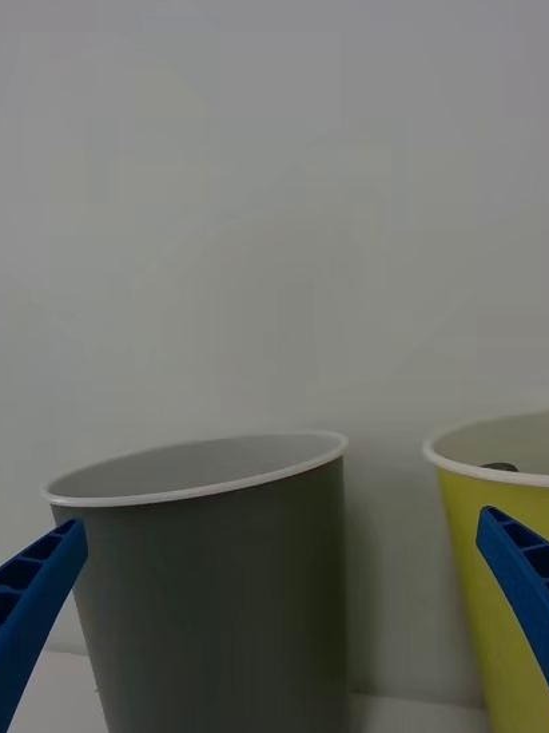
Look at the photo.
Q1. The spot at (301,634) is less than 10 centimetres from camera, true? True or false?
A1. False

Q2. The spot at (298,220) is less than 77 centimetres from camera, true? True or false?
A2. True

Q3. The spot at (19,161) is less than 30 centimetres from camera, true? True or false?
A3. False

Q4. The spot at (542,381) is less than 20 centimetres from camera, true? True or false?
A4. False

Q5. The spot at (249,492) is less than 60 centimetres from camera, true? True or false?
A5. True

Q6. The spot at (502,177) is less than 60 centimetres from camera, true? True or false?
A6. True

